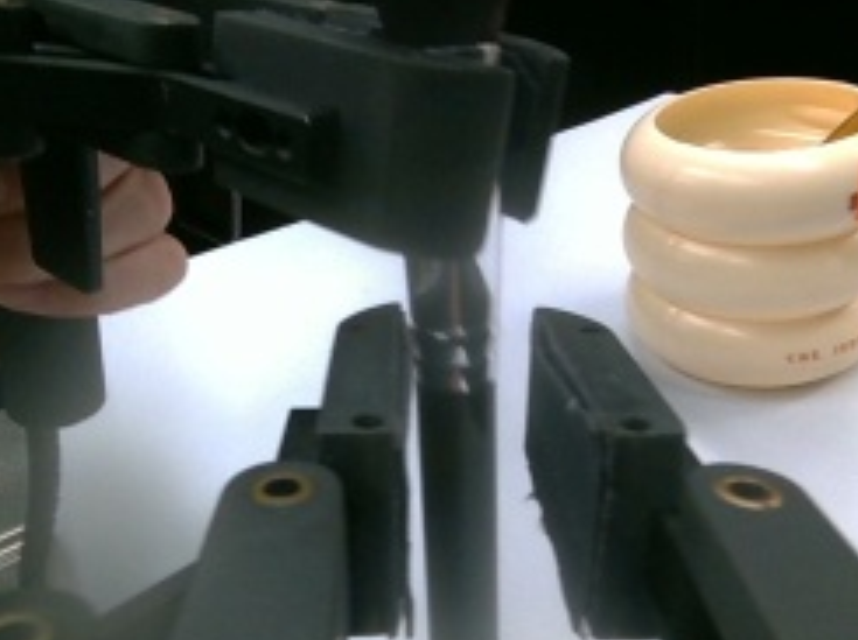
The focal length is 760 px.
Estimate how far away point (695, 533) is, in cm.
6.5
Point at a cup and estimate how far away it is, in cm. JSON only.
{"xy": [765, 204], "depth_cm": 25.6}
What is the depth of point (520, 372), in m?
0.344
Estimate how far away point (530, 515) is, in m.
0.271
